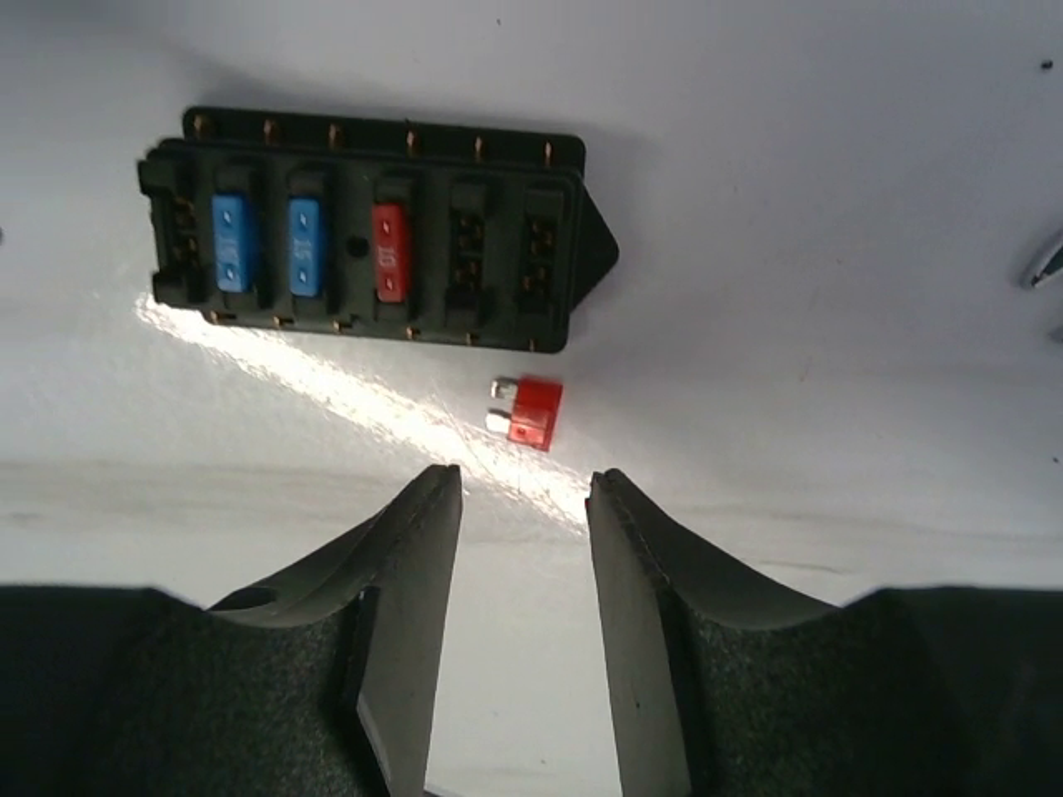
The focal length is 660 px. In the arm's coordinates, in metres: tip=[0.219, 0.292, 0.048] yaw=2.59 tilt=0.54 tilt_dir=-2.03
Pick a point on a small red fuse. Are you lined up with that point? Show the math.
Small red fuse: at (537, 397)
Spot straight below the gripper: (523, 426)
Gap right in the image ≈ 0.003 m
Gap up in the image ≈ 0.008 m
Image right, in the arm's axes = (cos(yaw), sin(yaw)) = (cos(2.59), sin(2.59)) = (-0.852, 0.524)
Image up, in the arm's axes = (-sin(yaw), cos(yaw)) = (-0.524, -0.852)
Move = gap right * image right + gap up * image up = 0.003 * (-0.852, 0.524) + 0.008 * (-0.524, -0.852) = (-0.007, -0.005) m
Target = tip + move = (0.219, 0.292) + (-0.007, -0.005) = (0.212, 0.287) m
Length of the move = sqrt((-0.007)^2 + (-0.005)^2) = 0.009 m
Lined up (within 0.02 m)? 0.009 < 0.02, so yes
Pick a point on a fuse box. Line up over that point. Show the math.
Fuse box: at (362, 228)
Spot straight below the gripper: (523, 426)
Gap right in the image ≈ -0.033 m
Gap up in the image ≈ 0.056 m
Image right, in the arm's axes = (cos(yaw), sin(yaw)) = (cos(2.59), sin(2.59)) = (-0.852, 0.524)
Image up, in the arm's axes = (-sin(yaw), cos(yaw)) = (-0.524, -0.852)
Move = gap right * image right + gap up * image up = -0.033 * (-0.852, 0.524) + 0.056 * (-0.524, -0.852) = (-0.001, -0.065) m
Target = tip + move = (0.219, 0.292) + (-0.001, -0.065) = (0.218, 0.227) m
Length of the move = sqrt((-0.001)^2 + (-0.065)^2) = 0.065 m
Lined up to begin with (within 0.02 m)? 0.065 >= 0.02, so no
